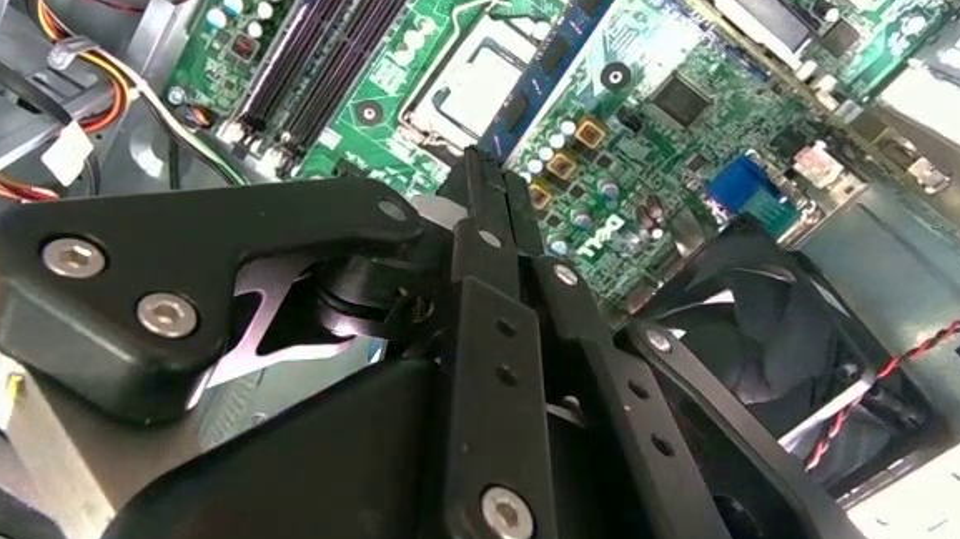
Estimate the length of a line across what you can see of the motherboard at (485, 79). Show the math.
Actual size ≈ 30.3 cm
Edges: (170, 79), (889, 79)
Size in pixels = 889 - 170 = 719 px
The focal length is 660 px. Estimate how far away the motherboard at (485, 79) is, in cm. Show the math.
Depth = focal length · actual size / size in pixels = 660 · 30.3 / 719 = 27.8 cm
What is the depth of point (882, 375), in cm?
17.3
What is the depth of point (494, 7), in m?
0.263
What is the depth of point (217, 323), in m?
0.075
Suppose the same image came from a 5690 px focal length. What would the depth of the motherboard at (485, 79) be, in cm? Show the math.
Depth = focal length · actual size / size in pixels = 5690 · 30.3 / 719 = 239.8 cm
